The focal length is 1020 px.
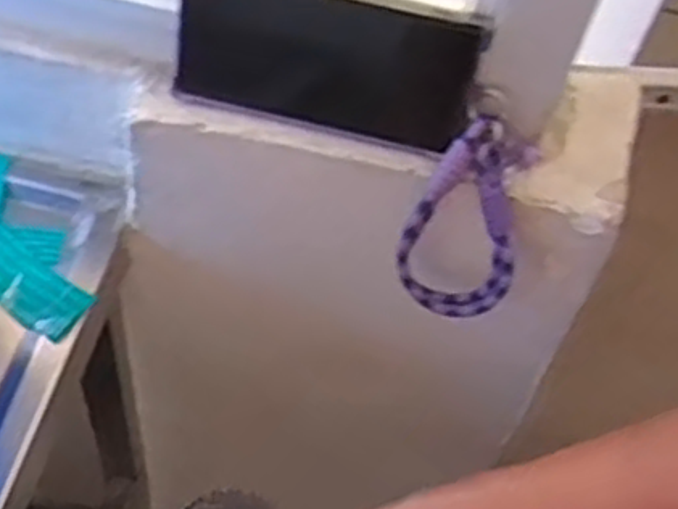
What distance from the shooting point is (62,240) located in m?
0.681

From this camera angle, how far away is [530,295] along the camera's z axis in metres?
0.647

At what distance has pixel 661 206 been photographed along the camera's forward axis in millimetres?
927

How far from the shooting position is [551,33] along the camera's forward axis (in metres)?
0.546

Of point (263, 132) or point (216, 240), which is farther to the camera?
point (216, 240)

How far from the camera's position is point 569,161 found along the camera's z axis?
1.993 ft

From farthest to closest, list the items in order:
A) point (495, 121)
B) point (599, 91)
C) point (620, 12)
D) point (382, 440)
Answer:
point (620, 12), point (382, 440), point (599, 91), point (495, 121)

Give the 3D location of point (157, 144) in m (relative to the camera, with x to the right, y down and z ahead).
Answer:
(-0.109, -0.065, 0.605)

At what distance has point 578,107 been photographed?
0.633 meters

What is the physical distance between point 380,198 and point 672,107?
1.091 feet

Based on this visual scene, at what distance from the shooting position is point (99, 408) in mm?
888

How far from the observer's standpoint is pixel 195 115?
0.596 meters

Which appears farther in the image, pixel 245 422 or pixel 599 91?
pixel 245 422

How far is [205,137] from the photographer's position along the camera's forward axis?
1.946 ft

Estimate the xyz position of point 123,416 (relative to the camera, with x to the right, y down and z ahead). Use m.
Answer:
(-0.193, 0.144, 0.890)

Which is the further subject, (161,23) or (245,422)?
(245,422)

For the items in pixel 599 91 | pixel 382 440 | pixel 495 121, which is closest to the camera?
pixel 495 121

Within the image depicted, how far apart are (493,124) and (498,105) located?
0.036 ft

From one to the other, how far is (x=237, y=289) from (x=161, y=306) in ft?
0.252

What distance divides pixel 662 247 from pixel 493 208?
449mm

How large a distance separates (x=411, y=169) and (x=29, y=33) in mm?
243

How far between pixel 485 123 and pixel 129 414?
1.526 feet

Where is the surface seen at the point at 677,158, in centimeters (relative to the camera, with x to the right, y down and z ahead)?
(28.0, -7.8, 87.1)
